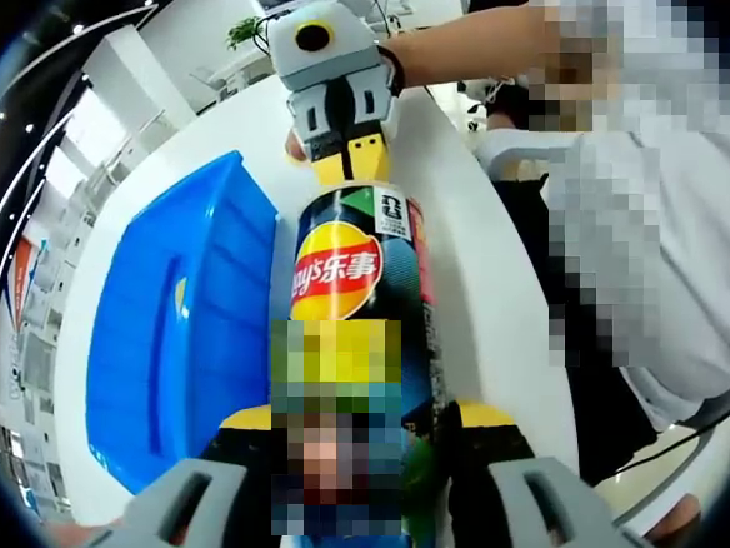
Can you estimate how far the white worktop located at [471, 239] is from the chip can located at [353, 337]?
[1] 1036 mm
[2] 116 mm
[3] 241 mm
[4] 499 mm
[2]
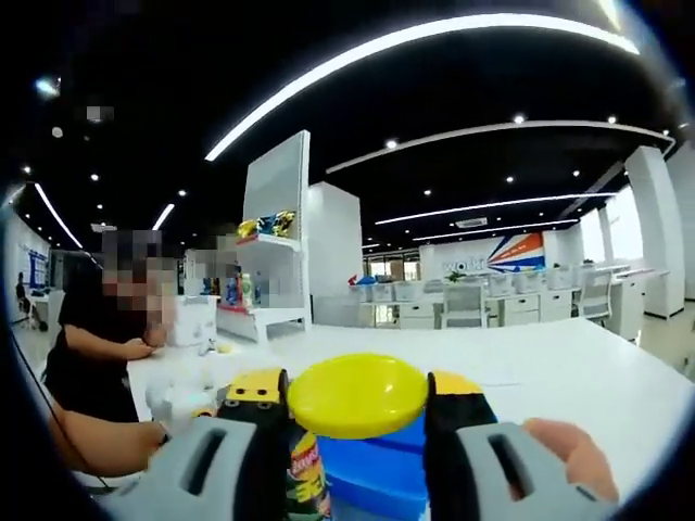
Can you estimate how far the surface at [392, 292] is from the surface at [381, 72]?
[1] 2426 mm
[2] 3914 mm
[1]
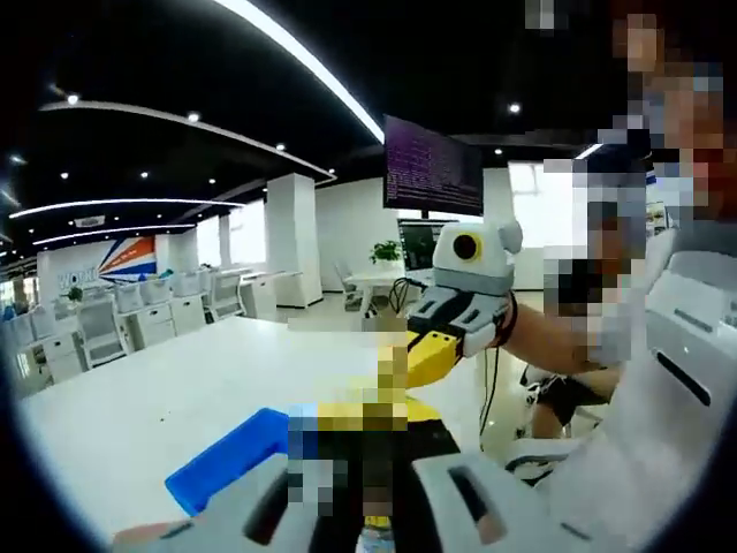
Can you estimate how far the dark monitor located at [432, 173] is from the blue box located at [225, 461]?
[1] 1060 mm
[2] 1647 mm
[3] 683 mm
[1]
